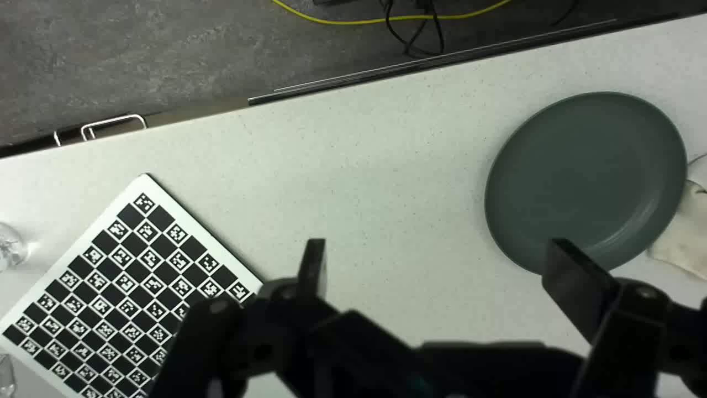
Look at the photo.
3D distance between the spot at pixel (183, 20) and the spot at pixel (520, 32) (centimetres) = 113.9
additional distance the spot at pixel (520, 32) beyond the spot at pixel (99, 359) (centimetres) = 73.3
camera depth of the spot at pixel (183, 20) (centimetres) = 135.4
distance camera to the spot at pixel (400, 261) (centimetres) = 60.4
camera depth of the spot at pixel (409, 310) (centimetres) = 63.4
